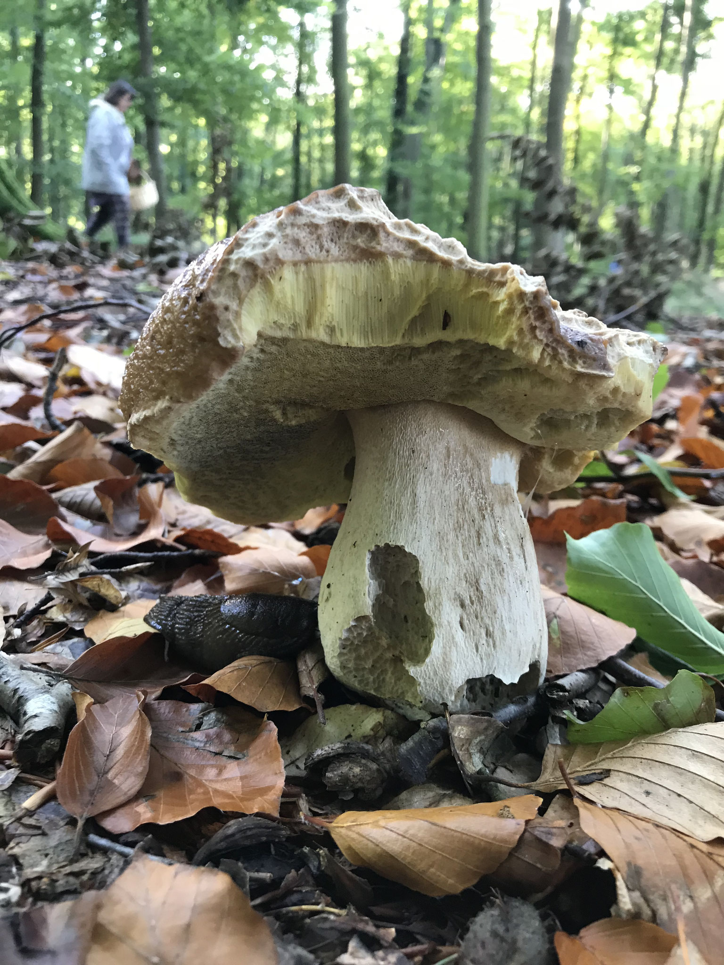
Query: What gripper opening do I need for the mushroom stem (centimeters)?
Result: 7.3
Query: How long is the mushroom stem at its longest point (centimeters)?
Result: 10.7
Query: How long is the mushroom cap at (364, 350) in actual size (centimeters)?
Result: 16.0
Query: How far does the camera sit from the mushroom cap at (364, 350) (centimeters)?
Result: 24.2
